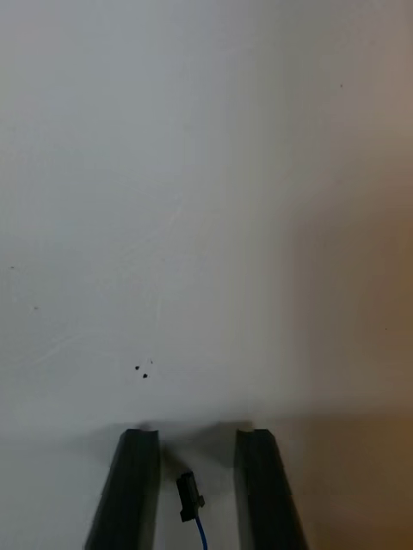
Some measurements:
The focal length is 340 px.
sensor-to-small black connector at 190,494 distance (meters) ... 0.099
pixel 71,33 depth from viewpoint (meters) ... 0.087
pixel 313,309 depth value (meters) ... 0.099
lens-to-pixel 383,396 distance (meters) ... 0.103
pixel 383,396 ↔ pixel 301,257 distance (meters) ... 0.051
